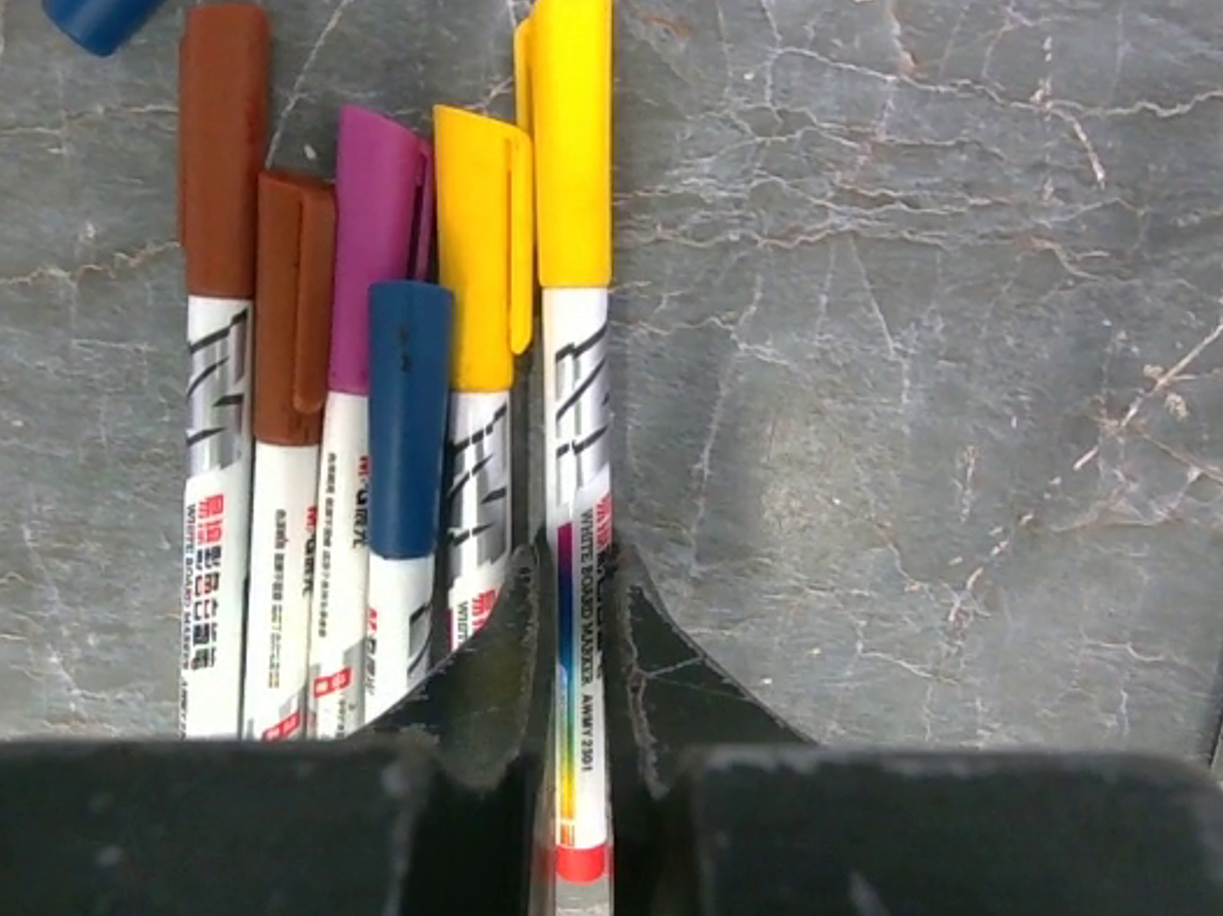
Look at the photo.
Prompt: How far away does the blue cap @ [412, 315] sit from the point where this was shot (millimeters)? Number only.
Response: 130

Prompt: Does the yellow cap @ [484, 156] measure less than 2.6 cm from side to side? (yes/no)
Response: Yes.

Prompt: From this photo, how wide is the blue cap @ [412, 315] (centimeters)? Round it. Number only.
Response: 1

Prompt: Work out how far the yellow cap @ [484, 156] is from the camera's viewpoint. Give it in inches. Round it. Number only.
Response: 5

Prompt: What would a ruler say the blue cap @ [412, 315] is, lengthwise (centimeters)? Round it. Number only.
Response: 4

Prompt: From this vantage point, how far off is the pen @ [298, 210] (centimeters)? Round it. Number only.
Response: 13

